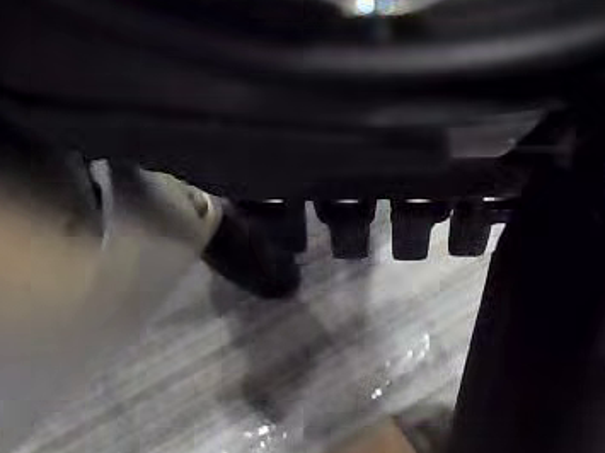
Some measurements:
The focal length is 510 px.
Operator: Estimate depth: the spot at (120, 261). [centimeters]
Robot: Maybe 13.1 centimeters.
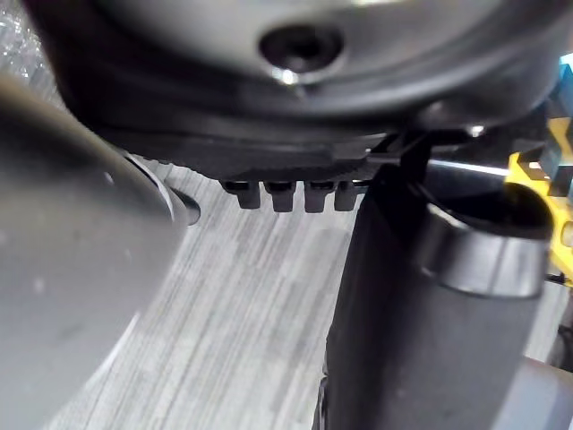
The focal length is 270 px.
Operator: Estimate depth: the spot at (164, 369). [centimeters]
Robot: Maybe 58.9 centimeters.
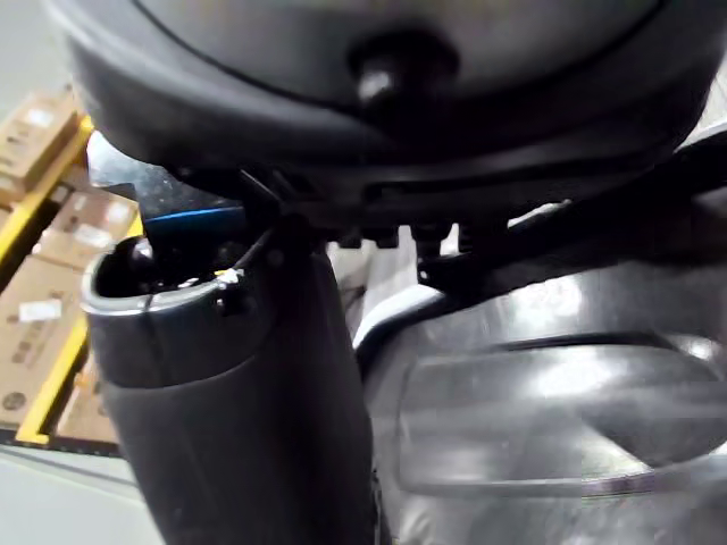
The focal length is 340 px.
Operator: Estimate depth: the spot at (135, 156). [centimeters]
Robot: Maybe 5.9 centimeters.
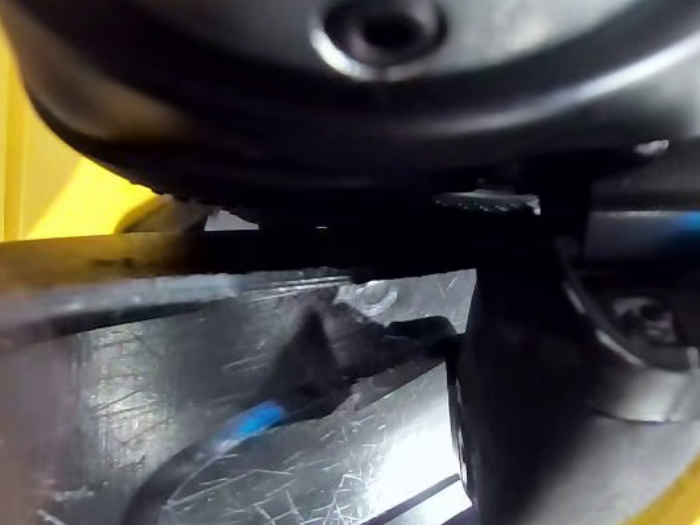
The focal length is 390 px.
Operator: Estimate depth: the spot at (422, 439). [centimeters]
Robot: Maybe 10.8 centimeters.
